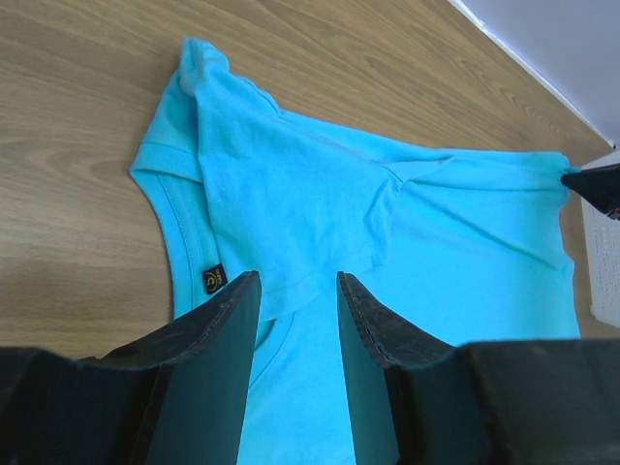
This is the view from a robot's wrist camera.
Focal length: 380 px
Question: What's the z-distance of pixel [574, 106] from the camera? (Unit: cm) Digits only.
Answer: 68.3

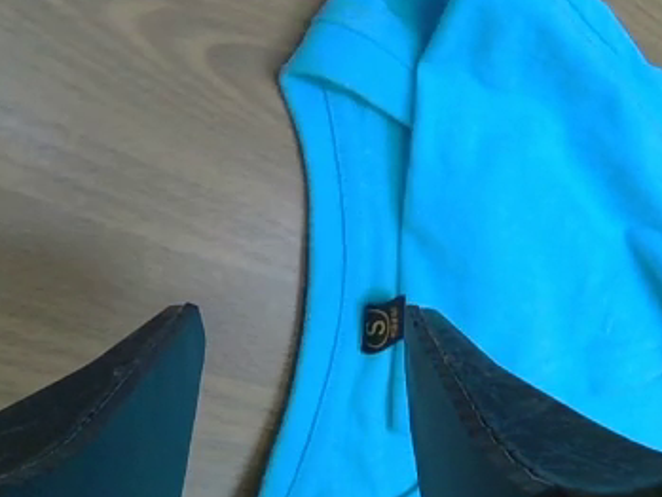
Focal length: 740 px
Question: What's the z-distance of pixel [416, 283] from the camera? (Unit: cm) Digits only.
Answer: 25.3

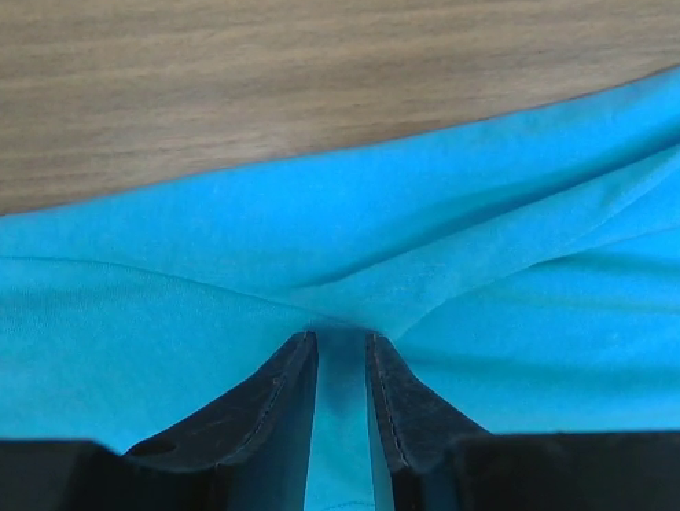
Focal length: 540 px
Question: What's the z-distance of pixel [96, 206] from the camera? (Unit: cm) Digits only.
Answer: 16.5

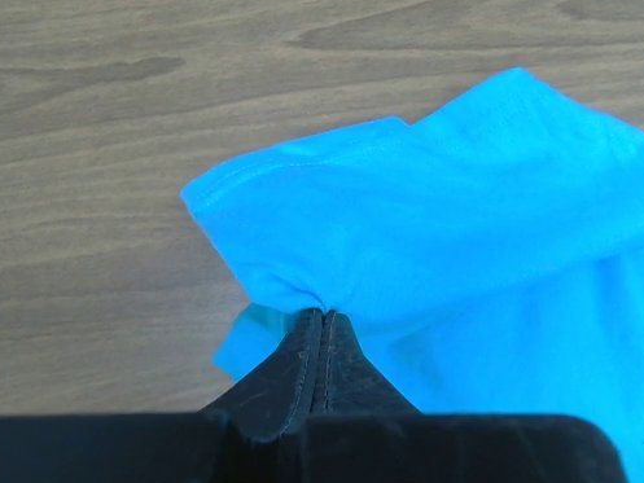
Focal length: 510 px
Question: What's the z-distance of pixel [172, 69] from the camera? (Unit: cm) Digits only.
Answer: 23.9

